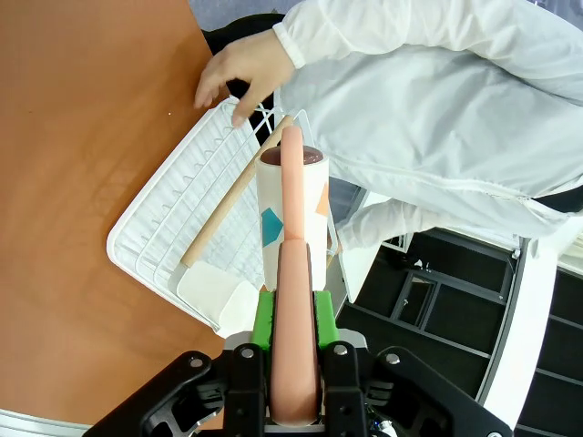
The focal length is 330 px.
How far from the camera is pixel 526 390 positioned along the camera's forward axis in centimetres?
333.8

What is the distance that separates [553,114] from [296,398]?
0.525 m

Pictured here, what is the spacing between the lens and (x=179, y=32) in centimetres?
38.0

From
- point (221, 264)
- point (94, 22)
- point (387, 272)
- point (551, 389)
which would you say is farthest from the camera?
point (387, 272)

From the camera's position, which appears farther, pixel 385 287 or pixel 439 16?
pixel 385 287

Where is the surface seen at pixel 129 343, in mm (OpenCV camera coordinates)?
(-261, 195, 466)

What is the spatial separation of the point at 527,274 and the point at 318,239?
17.699 ft

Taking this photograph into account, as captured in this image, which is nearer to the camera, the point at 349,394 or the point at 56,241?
the point at 349,394

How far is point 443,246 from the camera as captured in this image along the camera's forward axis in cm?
506.8

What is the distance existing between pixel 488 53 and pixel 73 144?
0.543 m

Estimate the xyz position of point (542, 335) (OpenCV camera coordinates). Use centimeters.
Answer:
(365.7, 163.4, 360.5)

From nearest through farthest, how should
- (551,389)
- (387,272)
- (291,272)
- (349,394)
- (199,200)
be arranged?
1. (349,394)
2. (291,272)
3. (199,200)
4. (551,389)
5. (387,272)

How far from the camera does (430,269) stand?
4964 millimetres

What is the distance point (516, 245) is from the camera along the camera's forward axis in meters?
4.463

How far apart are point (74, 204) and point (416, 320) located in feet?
16.759

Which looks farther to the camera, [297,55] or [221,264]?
[221,264]

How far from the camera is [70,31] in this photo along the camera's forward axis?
252mm

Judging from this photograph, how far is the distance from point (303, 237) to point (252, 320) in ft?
1.206

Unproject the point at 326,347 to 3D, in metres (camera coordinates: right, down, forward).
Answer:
(0.012, 0.041, 0.103)

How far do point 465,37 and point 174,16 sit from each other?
386 millimetres

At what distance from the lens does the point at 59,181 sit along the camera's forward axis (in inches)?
12.06

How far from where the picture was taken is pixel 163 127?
0.418 meters

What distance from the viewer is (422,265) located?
5.042 meters
